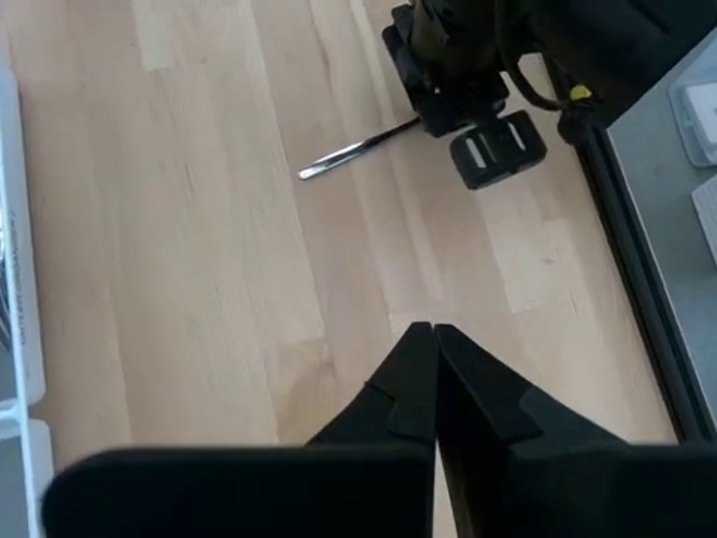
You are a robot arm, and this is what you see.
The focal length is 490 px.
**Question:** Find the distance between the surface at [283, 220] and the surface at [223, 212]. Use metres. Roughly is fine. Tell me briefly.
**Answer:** Straight line: 0.04 metres.

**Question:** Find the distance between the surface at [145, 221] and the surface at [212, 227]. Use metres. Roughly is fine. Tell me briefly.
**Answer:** Straight line: 0.05 metres.

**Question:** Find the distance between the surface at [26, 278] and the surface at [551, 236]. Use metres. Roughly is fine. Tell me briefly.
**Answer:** Straight line: 0.38 metres.

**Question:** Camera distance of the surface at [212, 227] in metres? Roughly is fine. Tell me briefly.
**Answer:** Approximately 0.37 metres.

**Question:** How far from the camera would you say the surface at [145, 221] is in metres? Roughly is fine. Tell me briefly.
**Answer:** 0.37 metres or so.

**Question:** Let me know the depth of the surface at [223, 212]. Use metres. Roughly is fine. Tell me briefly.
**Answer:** It's 0.37 metres away.

